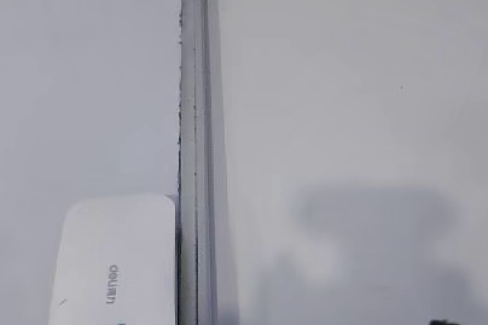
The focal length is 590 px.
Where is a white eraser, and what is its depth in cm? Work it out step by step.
Pixel: (115, 278)
Edge pixels: (51, 308), (175, 308)
Span in pixels = 175 - 51 = 124 px
Physical span ~ 6.0 cm
Distance = focal length * physical span / span in pixels = 590 * 6.0 / 124 = 28.5 cm
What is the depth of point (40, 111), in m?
0.422
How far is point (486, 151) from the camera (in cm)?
41.6
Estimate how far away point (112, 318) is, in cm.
28.7
